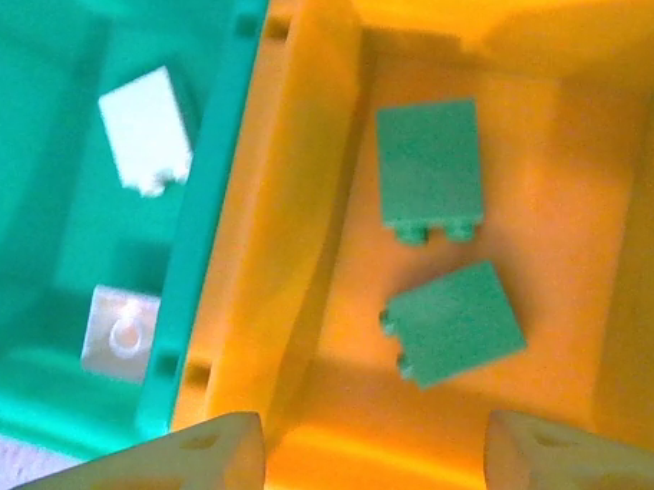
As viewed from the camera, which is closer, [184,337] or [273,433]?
[184,337]

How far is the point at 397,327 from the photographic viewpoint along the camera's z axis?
0.620ft

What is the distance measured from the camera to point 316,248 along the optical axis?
7.29 inches

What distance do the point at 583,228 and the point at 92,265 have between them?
0.19m

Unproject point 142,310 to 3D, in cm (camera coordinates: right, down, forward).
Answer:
(-6.7, 2.4, 21.0)

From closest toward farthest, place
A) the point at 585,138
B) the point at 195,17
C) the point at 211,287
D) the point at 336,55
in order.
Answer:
1. the point at 211,287
2. the point at 336,55
3. the point at 585,138
4. the point at 195,17

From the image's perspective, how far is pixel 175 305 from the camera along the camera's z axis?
14.5 cm

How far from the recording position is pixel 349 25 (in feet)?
0.57

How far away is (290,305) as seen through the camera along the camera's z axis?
0.572ft

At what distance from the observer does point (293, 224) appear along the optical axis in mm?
164

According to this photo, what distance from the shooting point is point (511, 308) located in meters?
0.19

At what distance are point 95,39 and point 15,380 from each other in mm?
138

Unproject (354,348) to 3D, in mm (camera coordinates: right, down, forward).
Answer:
(11, 38, 207)

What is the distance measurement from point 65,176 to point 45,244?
0.03 m

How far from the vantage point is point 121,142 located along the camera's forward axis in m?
0.23

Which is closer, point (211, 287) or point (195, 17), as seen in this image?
point (211, 287)

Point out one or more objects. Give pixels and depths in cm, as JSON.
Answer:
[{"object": "yellow bin", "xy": [263, 169], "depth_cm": 14.0}]
